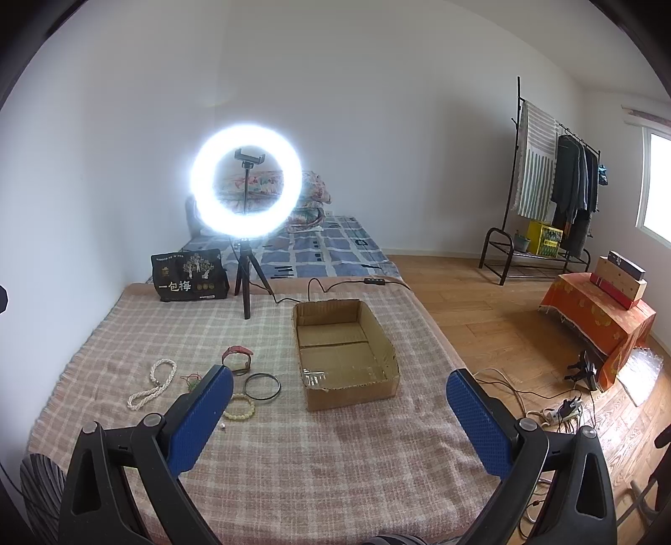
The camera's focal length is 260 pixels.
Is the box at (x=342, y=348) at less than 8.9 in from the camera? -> no
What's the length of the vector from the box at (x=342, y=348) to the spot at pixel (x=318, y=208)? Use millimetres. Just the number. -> 992
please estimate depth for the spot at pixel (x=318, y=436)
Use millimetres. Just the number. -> 367
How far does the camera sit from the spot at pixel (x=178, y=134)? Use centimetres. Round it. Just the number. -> 93
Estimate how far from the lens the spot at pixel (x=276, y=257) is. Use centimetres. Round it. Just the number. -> 106
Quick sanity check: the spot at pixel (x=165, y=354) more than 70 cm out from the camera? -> no
